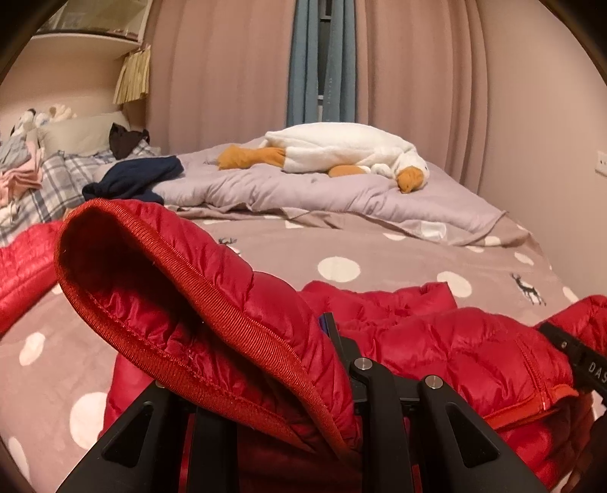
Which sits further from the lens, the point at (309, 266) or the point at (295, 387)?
The point at (309, 266).
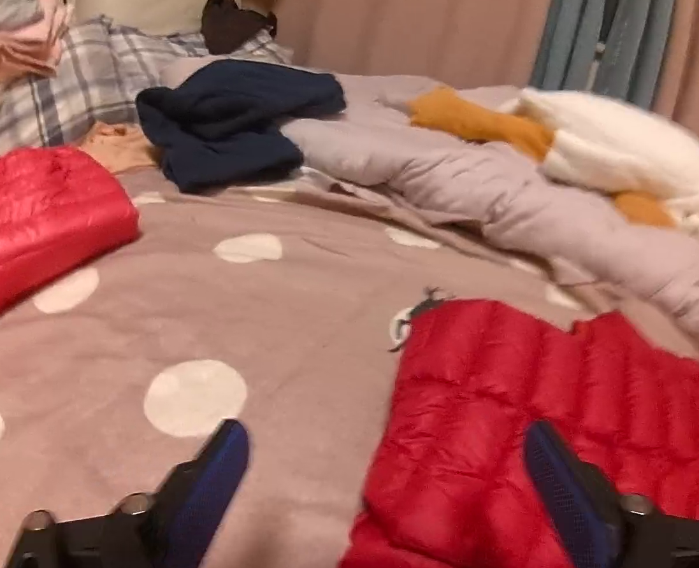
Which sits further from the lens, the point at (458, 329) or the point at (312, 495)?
The point at (458, 329).
